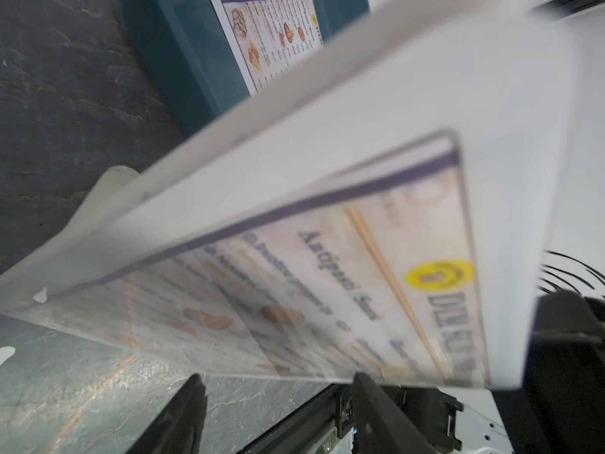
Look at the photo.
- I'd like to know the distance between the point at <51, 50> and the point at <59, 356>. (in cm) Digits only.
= 17.7
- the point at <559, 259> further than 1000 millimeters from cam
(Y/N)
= N
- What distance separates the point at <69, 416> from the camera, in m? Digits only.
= 0.145
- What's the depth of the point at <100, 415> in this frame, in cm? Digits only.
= 15.8
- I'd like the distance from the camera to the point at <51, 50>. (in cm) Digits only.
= 14.2
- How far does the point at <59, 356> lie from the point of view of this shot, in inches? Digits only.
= 5.6
